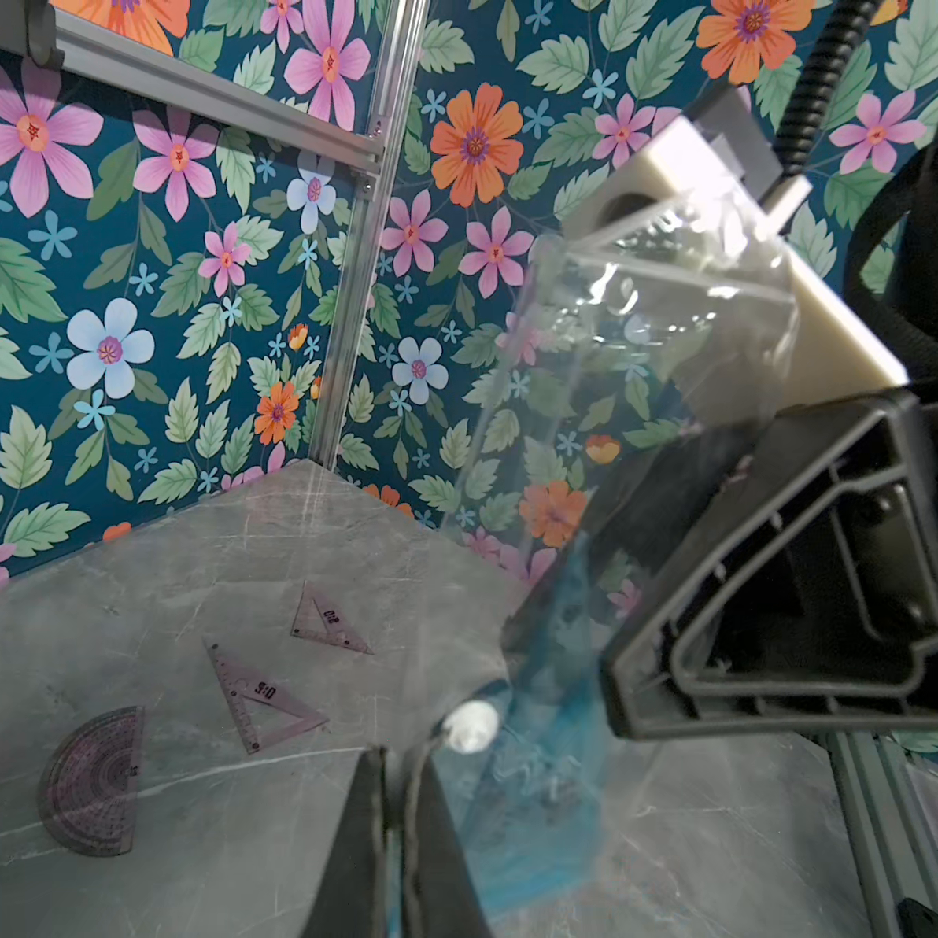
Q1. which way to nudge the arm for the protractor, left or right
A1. left

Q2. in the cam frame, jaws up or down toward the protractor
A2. down

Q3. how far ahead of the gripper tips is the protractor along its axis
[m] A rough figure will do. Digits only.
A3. 0.16

